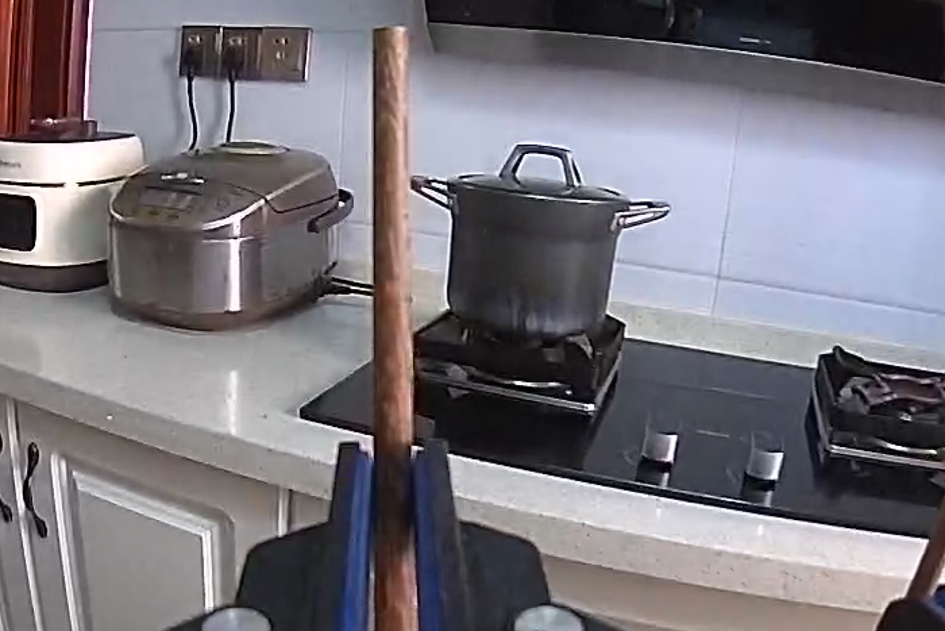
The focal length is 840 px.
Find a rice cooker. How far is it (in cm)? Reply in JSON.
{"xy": [222, 242], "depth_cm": 102.5}
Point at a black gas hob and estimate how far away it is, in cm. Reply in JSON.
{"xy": [721, 443], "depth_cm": 78.8}
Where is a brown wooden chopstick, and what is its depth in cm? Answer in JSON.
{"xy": [390, 323], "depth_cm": 14.9}
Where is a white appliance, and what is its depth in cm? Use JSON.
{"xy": [53, 208], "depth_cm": 112.8}
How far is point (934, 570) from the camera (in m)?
0.136
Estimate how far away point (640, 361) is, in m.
1.026
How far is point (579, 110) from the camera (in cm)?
117.9
